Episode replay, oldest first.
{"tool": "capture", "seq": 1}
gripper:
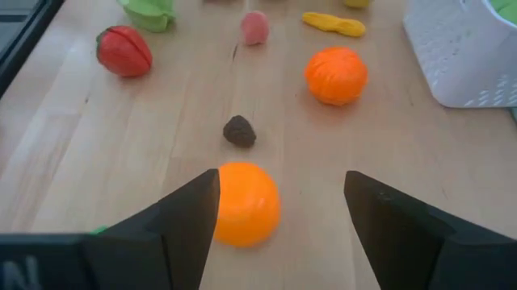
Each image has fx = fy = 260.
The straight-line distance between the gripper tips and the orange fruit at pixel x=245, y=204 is 0.047 metres.
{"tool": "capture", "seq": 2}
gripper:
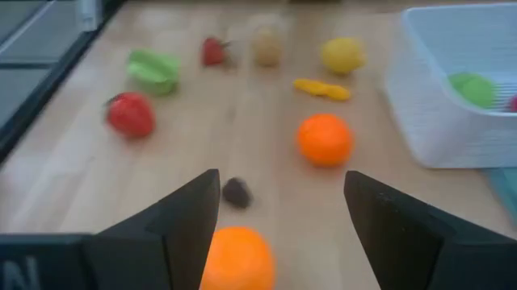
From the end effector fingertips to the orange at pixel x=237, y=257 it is 0.078 metres.
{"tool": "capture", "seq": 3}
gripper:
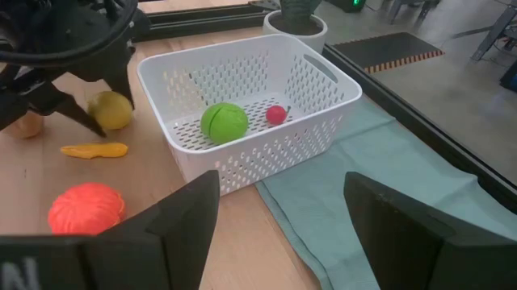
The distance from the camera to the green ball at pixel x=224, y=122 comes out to 0.284 metres.
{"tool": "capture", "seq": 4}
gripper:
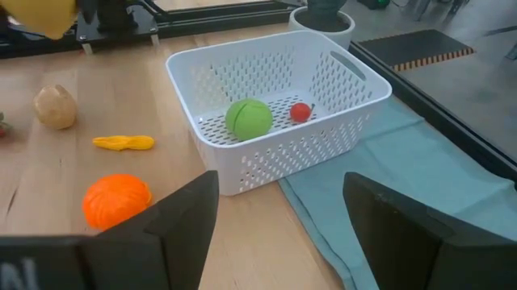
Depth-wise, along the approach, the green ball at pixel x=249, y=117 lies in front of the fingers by 0.181 metres.
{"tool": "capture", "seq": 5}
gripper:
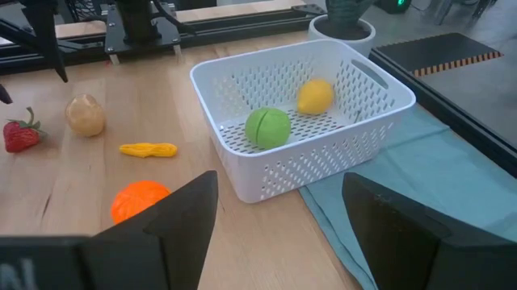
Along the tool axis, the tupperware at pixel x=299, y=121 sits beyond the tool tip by 0.243 metres.
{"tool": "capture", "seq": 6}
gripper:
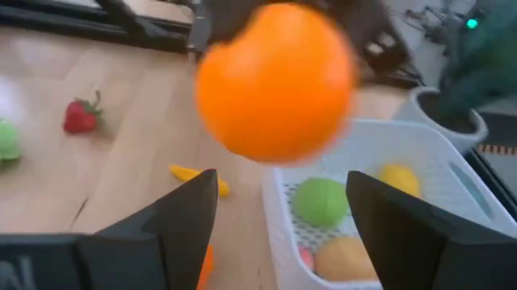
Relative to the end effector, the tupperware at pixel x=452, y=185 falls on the right.
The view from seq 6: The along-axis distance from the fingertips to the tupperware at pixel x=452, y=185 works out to 0.138 metres.
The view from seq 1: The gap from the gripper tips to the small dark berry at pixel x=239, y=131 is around 0.105 metres.
